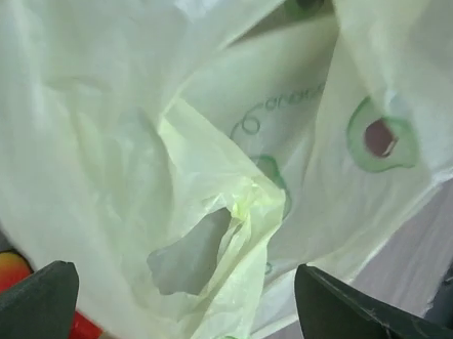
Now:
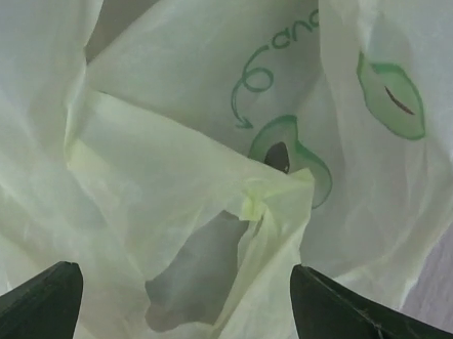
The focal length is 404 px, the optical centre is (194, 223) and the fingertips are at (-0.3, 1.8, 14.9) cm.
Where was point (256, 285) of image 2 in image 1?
[241, 266]
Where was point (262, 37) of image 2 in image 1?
[263, 97]
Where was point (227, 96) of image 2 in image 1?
[229, 130]
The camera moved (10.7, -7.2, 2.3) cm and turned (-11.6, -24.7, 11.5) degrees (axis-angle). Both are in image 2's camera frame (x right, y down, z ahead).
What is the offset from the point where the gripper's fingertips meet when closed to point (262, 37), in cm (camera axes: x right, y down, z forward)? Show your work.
Same point in image 1: (263, 97)
Lens distortion: small
Corrected for the turn = (263, 97) rotated by (11.6, 24.7, -11.5) degrees = (442, -72)
Disparity in x = 442 - 262 = 180 px
Pixels from centre = 442 - 194 = 248 px
Depth = (focal length * move right - pixels from centre * move ahead) / disparity = (404 * 10.7 - 248 * 2.3) / 180 = (4322.8 - 570.4) / 180 = 3752.4 / 180 = 20.8 cm
Right of the camera = (x - centre x) * depth / focal length = (262 - 194) * 20.8 / 404 = 3.5 cm
Down from the camera = (y - centre y) * depth / focal length = (37 - 223) * 20.8 / 404 = -9.6 cm
Offset = (right, down, depth) - fingertips = (3.5, -9.6, 20.8) - (-0.3, 1.8, 14.9) = (3.8, -11.4, 5.9) cm
Would closing now pinch that exact spot? no
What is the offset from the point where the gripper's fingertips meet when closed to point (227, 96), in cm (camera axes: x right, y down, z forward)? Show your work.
Same point in image 1: (229, 130)
Lens distortion: small
Corrected for the turn = (229, 130) rotated by (11.6, 24.7, -11.5) degrees = (399, -9)
Disparity in x = 399 - 227 = 172 px
Pixels from centre = 399 - 194 = 205 px
Depth = (focal length * move right - pixels from centre * move ahead) / disparity = (404 * 10.7 - 205 * 2.3) / 172 = (4322.8 - 471.5) / 172 = 3851.3 / 172 = 22.4 cm
Right of the camera = (x - centre x) * depth / focal length = (227 - 194) * 22.4 / 404 = 1.8 cm
Down from the camera = (y - centre y) * depth / focal length = (96 - 223) * 22.4 / 404 = -7.0 cm
Offset = (right, down, depth) - fingertips = (1.8, -7.0, 22.4) - (-0.3, 1.8, 14.9) = (2.1, -8.8, 7.5) cm
Would closing now pinch that exact spot? no
